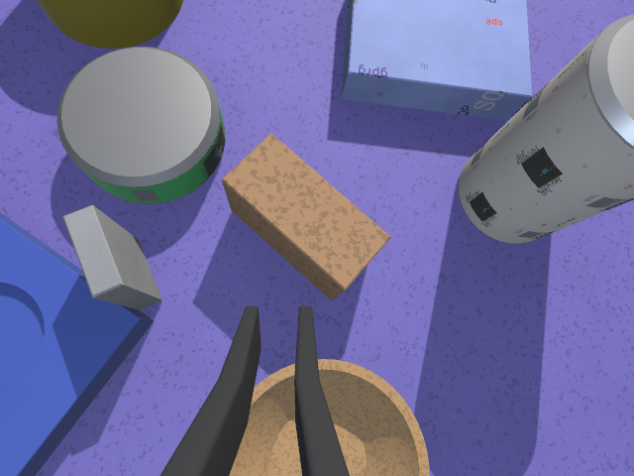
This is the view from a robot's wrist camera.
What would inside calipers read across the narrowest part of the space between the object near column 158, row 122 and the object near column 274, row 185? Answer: 0.023 metres.
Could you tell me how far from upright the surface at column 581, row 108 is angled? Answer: 0 deg.
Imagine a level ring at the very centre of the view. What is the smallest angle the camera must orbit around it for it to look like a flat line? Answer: 75 deg.
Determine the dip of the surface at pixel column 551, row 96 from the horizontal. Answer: 90 deg.
